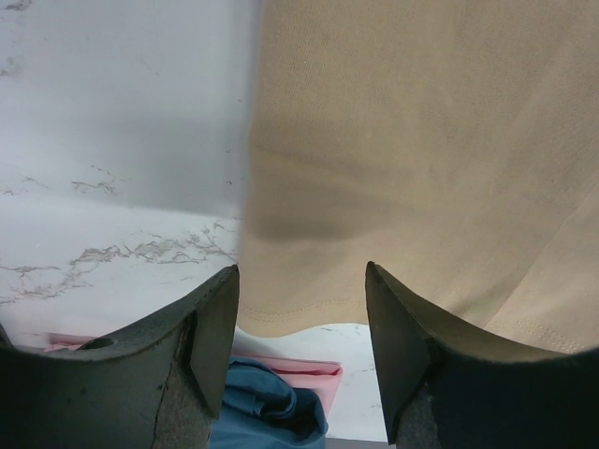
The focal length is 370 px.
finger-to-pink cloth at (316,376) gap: 0.143 m
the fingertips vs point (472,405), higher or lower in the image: higher
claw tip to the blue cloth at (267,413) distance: 0.154 m
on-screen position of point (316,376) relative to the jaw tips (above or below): below
